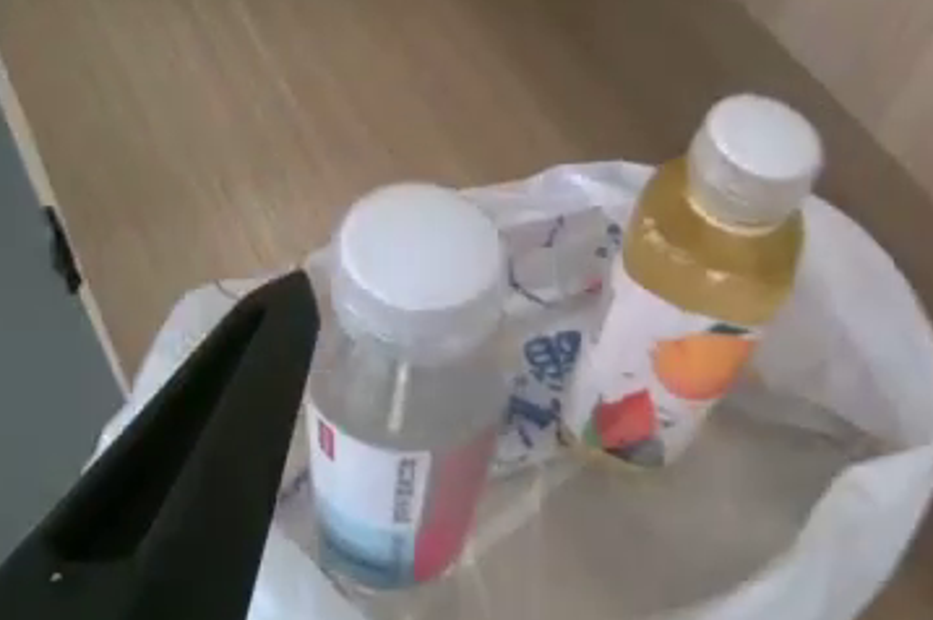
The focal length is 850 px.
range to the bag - 350 mm.
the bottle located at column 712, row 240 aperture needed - 57 mm.
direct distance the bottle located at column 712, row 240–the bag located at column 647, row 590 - 156 mm.
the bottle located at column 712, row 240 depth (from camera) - 274 mm.
